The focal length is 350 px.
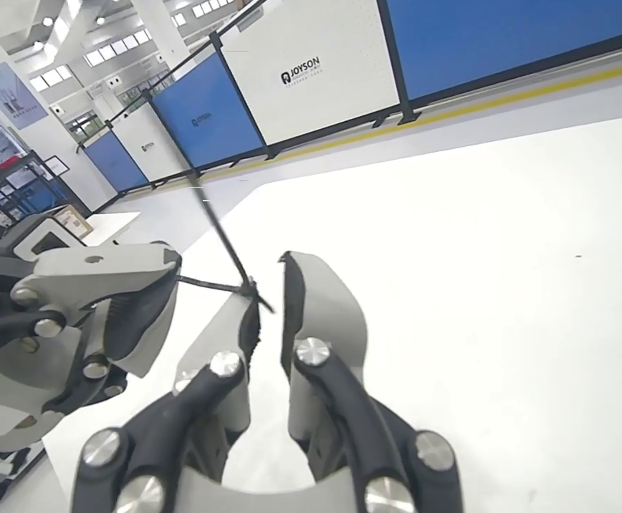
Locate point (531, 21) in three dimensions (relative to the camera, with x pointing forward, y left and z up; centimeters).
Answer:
(183.6, -109.0, 116.2)

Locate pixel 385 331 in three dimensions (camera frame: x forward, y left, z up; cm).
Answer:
(28.0, -6.3, -6.3)

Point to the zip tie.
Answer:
(250,290)

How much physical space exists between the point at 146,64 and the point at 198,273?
19.170 feet

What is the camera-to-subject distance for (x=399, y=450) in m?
0.07

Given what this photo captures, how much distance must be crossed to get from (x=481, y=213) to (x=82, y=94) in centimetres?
603.7

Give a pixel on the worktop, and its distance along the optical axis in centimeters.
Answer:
(493, 279), 28.0 centimeters

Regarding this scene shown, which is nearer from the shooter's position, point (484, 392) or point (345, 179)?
point (484, 392)

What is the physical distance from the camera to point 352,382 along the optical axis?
0.08m

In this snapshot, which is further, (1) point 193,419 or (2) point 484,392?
(2) point 484,392

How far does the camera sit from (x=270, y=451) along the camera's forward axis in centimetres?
22.8

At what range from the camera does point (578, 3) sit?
1713mm

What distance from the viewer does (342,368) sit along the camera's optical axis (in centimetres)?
8.3

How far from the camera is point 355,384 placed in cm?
7.9

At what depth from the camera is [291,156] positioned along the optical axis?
293.1cm

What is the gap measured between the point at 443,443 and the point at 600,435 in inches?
6.57

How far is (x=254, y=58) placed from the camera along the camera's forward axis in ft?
8.92

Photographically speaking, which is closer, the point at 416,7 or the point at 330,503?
the point at 330,503

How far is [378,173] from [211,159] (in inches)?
142.05
